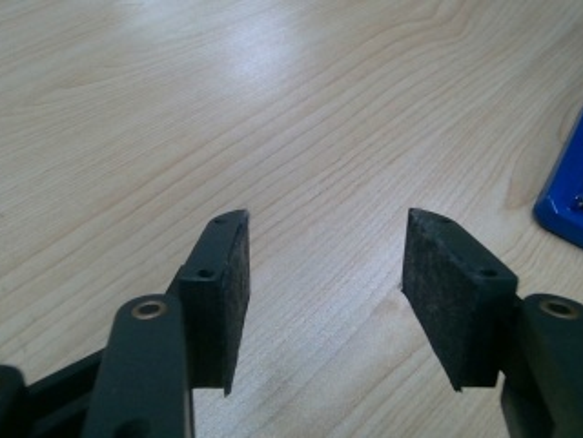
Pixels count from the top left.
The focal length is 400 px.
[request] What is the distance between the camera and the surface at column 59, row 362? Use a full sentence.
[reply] In this image, the depth of the surface at column 59, row 362 is roughly 6.0 inches.
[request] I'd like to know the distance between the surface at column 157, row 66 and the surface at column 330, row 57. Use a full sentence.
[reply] As the crow flies, the surface at column 157, row 66 to the surface at column 330, row 57 is 4.3 inches.
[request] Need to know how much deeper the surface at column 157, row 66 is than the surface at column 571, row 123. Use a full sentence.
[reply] From the viewpoint, the surface at column 157, row 66 is farther than the surface at column 571, row 123 by approximately 1.4 inches.
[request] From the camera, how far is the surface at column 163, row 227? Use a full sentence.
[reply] Relative to the camera, the surface at column 163, row 227 sits at a depth of 7.3 inches.
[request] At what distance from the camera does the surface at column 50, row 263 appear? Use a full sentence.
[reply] The camera sees the surface at column 50, row 263 at a depth of 6.9 inches.
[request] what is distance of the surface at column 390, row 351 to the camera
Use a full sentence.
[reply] The photo places the surface at column 390, row 351 at a depth of 6.0 inches.
